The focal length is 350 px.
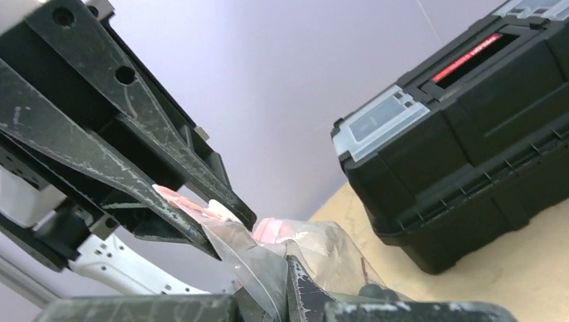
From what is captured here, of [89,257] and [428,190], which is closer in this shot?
[428,190]

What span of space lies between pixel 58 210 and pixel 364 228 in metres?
0.496

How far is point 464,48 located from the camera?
0.459 metres

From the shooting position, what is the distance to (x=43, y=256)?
1.434 feet

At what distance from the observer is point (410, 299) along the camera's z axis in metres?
0.465

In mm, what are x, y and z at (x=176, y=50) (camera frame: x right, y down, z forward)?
(-216, -220, 708)

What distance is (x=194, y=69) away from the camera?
0.722 metres

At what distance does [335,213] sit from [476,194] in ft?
1.298

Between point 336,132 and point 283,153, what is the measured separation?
11.57 inches

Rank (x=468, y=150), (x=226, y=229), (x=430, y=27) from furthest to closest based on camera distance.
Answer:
1. (x=430, y=27)
2. (x=468, y=150)
3. (x=226, y=229)

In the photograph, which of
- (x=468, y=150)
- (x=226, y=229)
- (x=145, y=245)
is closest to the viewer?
(x=226, y=229)

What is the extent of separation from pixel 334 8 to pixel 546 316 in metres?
0.689

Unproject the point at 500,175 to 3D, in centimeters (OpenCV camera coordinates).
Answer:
(24.1, 1.6, 38.5)

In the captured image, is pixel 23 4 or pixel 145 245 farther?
pixel 145 245

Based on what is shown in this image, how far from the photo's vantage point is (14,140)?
0.147m

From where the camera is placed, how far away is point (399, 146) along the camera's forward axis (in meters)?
0.398

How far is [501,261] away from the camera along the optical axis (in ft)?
1.398

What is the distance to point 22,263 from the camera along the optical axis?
0.664 m

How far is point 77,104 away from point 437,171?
0.370 m

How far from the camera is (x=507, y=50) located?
380 millimetres

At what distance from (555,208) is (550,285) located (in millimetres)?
111

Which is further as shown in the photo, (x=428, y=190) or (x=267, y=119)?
(x=267, y=119)

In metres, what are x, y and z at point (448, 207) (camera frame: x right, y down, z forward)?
(0.190, 0.054, 0.402)
